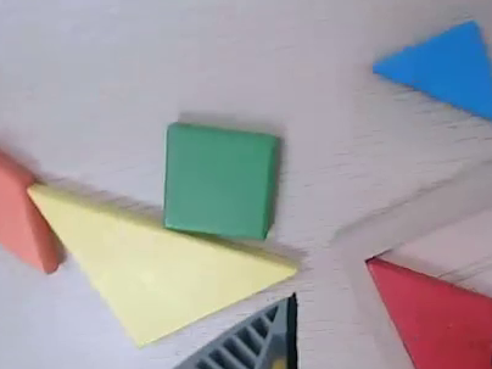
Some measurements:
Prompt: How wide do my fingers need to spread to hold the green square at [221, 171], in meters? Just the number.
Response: 0.035

